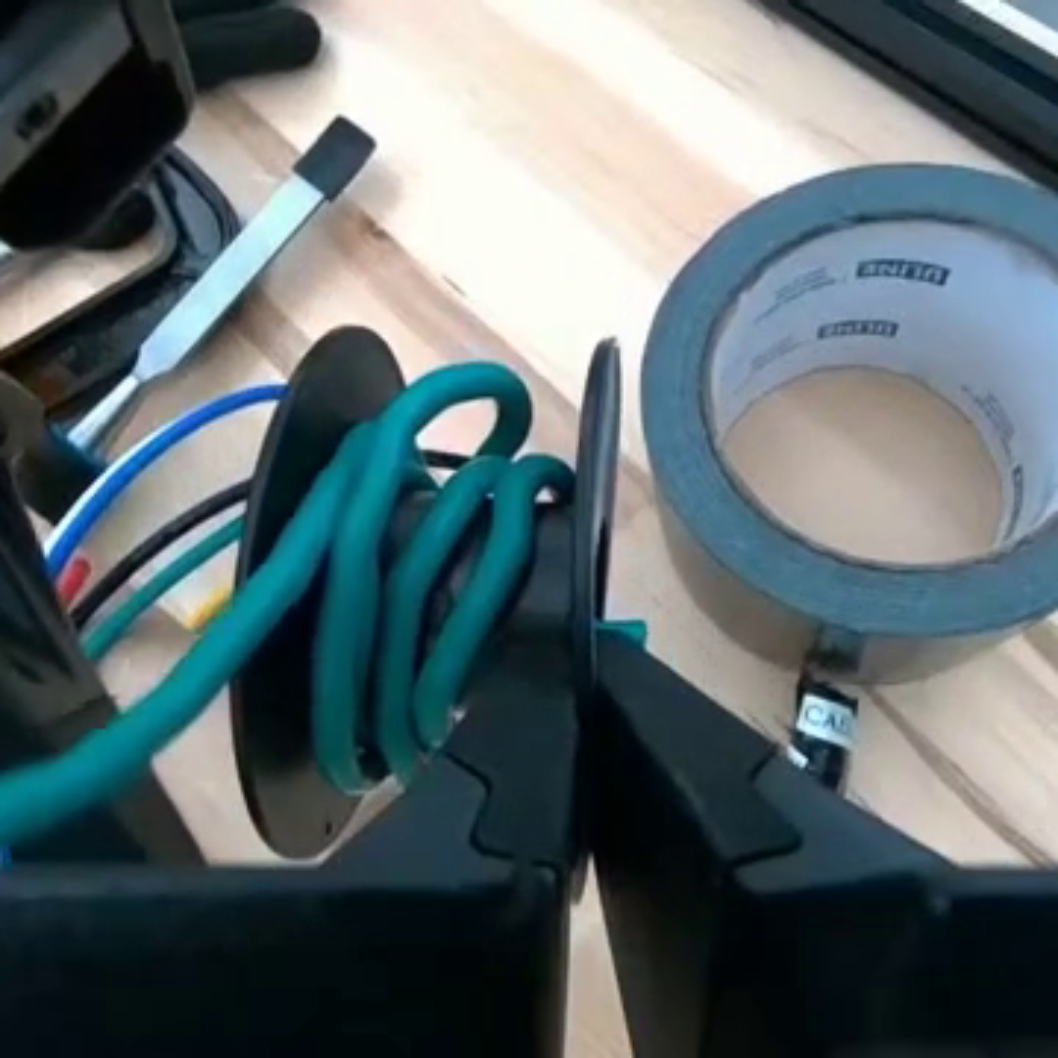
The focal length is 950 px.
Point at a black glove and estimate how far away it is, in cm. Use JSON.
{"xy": [251, 48], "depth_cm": 34.8}
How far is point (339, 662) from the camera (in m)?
0.118
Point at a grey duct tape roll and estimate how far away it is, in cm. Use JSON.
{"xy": [930, 274], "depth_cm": 22.2}
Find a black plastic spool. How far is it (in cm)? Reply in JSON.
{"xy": [348, 380], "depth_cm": 13.2}
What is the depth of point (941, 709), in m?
0.242
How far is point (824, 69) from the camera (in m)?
0.306
